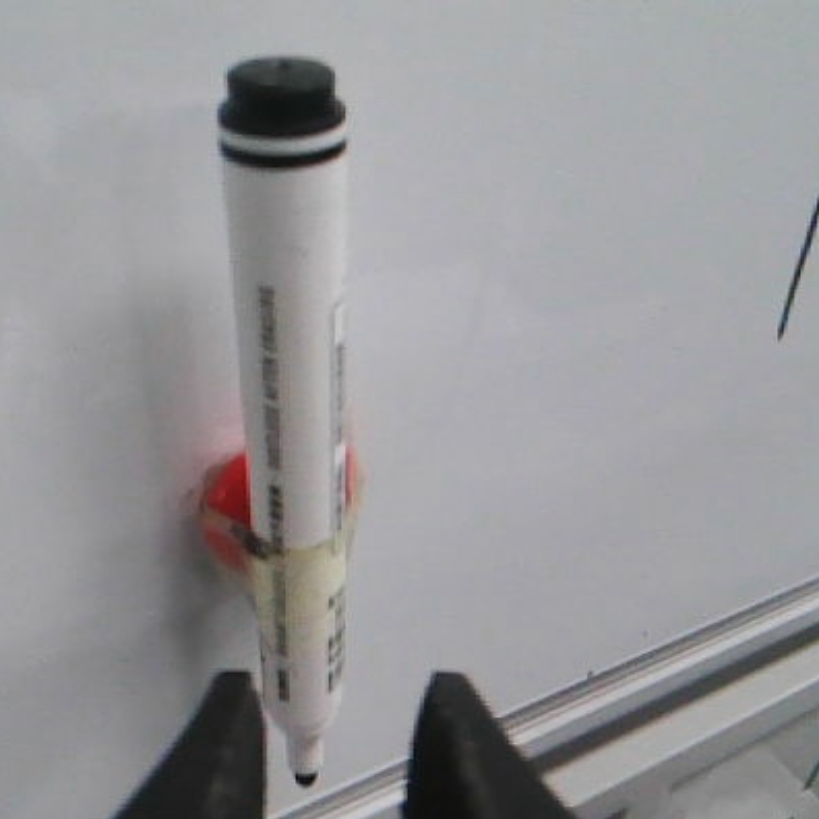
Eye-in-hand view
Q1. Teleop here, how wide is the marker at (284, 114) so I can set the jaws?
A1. 1.5 cm

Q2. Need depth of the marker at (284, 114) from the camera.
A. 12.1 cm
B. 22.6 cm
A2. A

